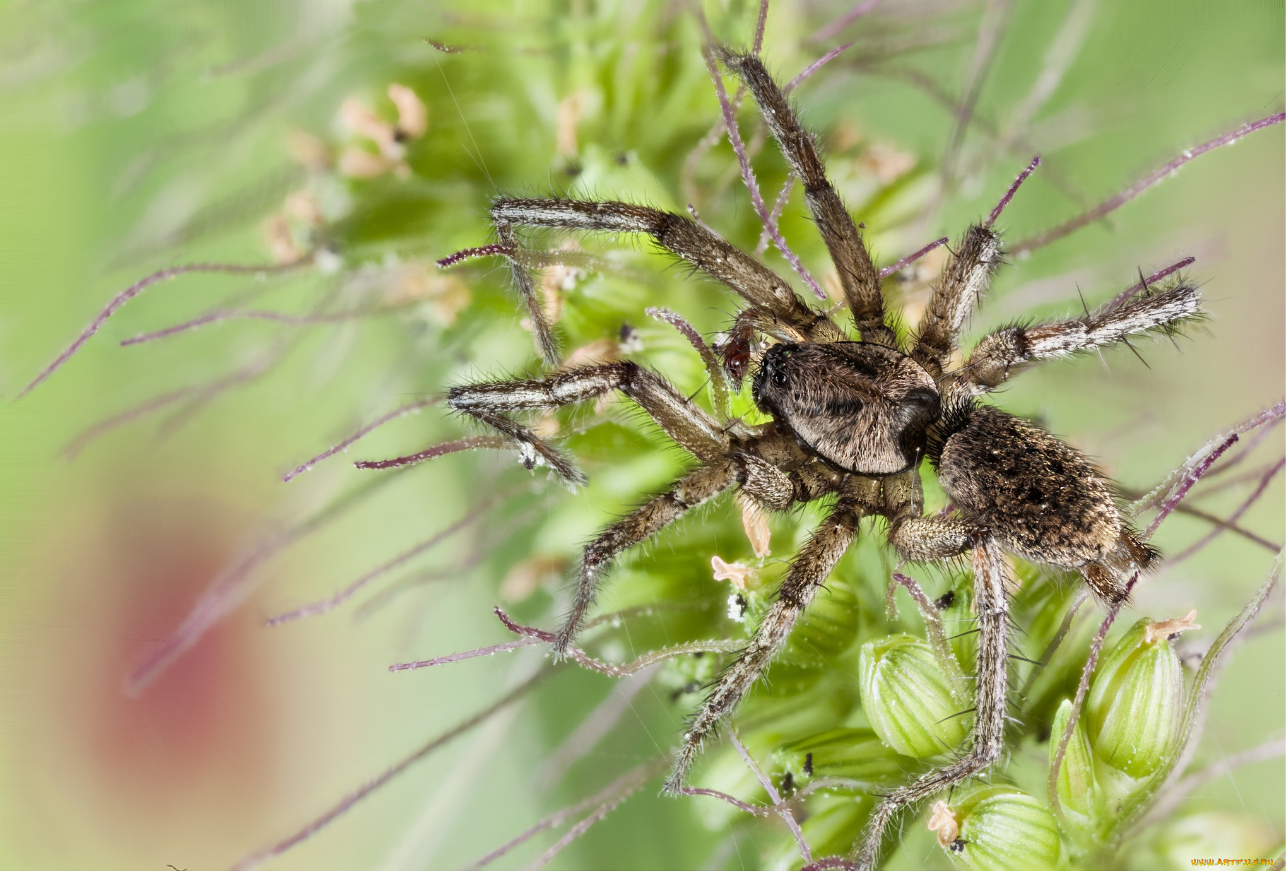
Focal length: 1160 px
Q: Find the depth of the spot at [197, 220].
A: Somewhere near 2.2 cm.
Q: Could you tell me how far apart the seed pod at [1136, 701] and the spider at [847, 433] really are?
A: About 0.6 cm apart.
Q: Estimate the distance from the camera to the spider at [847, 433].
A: Around 1.9 cm.
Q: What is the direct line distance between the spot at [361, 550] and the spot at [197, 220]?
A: I get 0.7 cm.
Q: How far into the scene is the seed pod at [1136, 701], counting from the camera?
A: The camera is 1.5 cm from the seed pod at [1136, 701].
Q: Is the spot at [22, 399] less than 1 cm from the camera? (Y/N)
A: N
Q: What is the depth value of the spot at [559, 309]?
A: Roughly 1.9 cm from the viewpoint.
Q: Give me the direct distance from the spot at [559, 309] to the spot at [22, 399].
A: Roughly 1.0 cm.
